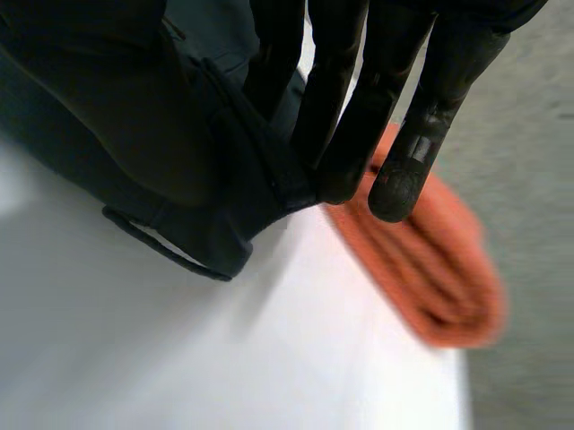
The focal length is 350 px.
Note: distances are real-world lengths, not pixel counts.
Input: Estimate the distance that separates pixel (x=341, y=293) and pixel (x=143, y=305).
Output: 15 centimeters.
Input: Estimate the distance that separates pixel (x=504, y=406) and pixel (x=455, y=281).
Output: 86 centimeters.
Input: Estimate the distance that separates pixel (x=520, y=52) and pixel (x=161, y=271).
Output: 62 centimeters.
Input: I'm trying to figure out if pixel (x=504, y=406) or pixel (x=520, y=52) is closer to the camera. Which?
Output: Pixel (x=520, y=52).
Input: Quick one: depth of pixel (x=455, y=281)?
Output: 27 centimeters.
